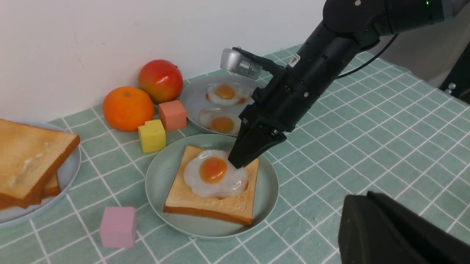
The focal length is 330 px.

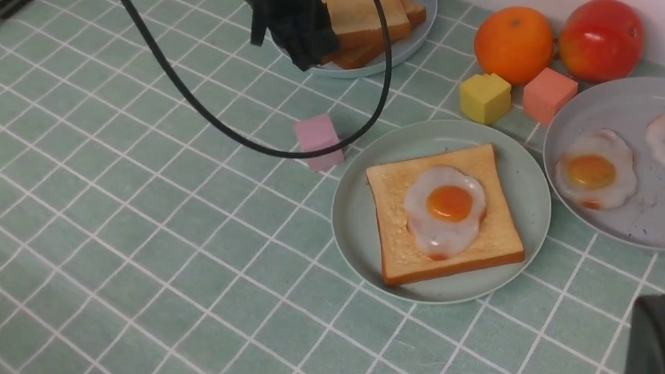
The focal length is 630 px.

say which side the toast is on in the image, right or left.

right

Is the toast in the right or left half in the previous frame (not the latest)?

left

